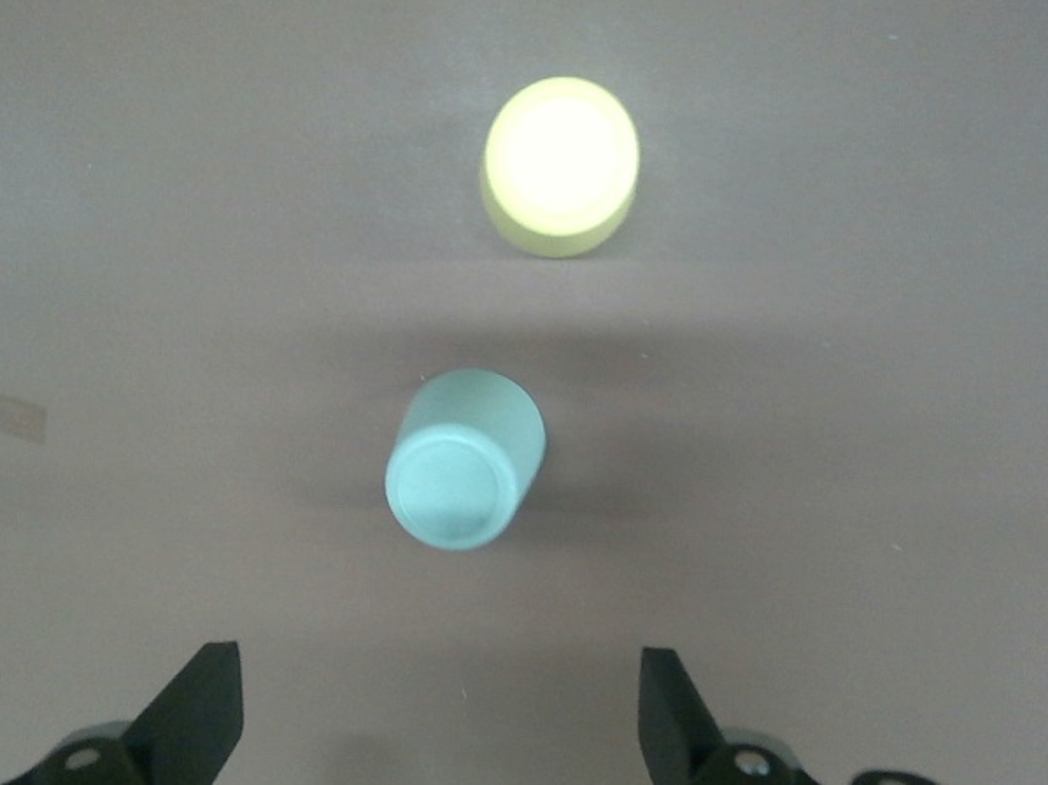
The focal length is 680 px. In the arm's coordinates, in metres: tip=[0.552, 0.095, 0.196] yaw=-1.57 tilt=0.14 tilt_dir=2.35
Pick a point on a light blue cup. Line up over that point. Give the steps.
Light blue cup: pixel (470, 447)
Going straight down, the gripper lands at: (490, 501)
Error right in the image ≈ -0.007 m
Error up in the image ≈ 0.022 m
Image right, in the arm's axes = (cos(yaw), sin(yaw)) = (cos(-1.57), sin(-1.57)) = (0.001, -1.000)
Image up, in the arm's axes = (-sin(yaw), cos(yaw)) = (1.000, 0.001)
Move = error right × image right + error up × image up = -0.007 × (0.001, -1.000) + 0.022 × (1.000, 0.001) = (0.022, 0.007) m
New position = tip + move = (0.552, 0.095) + (0.022, 0.007) = (0.574, 0.102) m
Distance to move = √(0.022² + 0.007²) = 0.023 m
Lined up before moving (within 0.02 m)? 0.023 ≥ 0.02, so no
